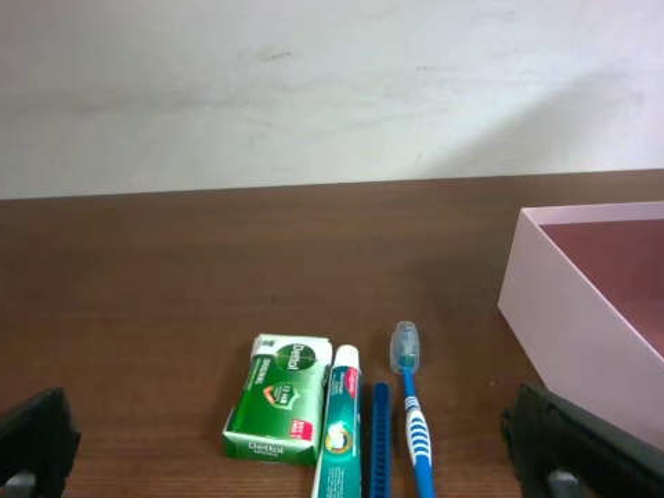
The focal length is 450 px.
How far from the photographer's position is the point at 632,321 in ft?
1.25

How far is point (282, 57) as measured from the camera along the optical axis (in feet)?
1.78

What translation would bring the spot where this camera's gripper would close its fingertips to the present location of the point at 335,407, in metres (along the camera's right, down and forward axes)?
(0.011, 0.065, 0.187)

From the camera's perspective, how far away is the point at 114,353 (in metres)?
0.35

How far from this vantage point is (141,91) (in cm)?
55.3

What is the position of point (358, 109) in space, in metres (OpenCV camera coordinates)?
(0.033, -0.179, 0.584)

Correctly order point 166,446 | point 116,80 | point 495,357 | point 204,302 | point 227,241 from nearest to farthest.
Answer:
1. point 166,446
2. point 495,357
3. point 204,302
4. point 227,241
5. point 116,80

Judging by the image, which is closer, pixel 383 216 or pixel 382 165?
pixel 383 216

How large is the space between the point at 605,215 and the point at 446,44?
303 mm

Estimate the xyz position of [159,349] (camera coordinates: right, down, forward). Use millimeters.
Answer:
(-141, 82, 356)

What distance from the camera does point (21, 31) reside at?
0.51 metres

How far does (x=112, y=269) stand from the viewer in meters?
0.46

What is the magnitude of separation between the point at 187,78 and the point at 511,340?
46.8 centimetres

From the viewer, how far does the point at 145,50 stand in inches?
20.78

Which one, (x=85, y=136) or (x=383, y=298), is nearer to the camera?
(x=383, y=298)

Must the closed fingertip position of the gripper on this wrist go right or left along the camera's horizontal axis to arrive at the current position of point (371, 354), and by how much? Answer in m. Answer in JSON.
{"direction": "right", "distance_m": 0.039}

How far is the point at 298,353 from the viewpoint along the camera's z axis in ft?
1.01

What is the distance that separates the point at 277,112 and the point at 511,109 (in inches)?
11.83

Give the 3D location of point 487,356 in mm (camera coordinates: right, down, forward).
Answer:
(117, 81, 350)

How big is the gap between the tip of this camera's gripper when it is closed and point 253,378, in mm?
204

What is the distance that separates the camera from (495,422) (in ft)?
0.98

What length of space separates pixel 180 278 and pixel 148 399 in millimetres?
153

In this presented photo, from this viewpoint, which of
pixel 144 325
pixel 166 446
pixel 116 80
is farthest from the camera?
pixel 116 80

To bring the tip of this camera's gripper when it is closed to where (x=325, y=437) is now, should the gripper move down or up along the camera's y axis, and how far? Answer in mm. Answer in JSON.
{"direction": "down", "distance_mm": 78}

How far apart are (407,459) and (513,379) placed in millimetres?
106

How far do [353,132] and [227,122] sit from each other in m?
0.17
